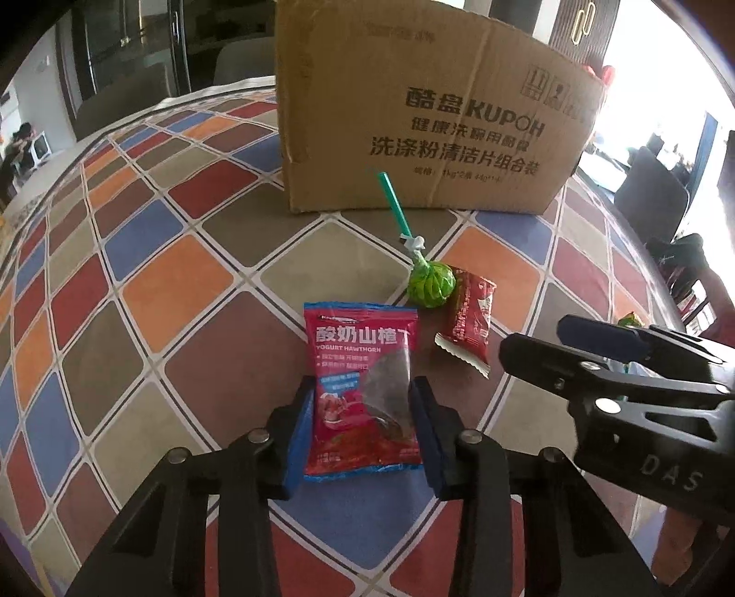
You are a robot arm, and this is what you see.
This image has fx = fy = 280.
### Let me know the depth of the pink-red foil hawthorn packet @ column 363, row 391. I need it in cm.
11.4 cm

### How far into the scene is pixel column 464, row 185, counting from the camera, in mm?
180 mm

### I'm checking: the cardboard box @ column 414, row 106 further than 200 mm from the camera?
No

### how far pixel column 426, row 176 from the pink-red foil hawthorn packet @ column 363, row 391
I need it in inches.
5.6 in

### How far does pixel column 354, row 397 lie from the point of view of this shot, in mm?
113 mm

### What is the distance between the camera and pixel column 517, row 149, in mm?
151 mm

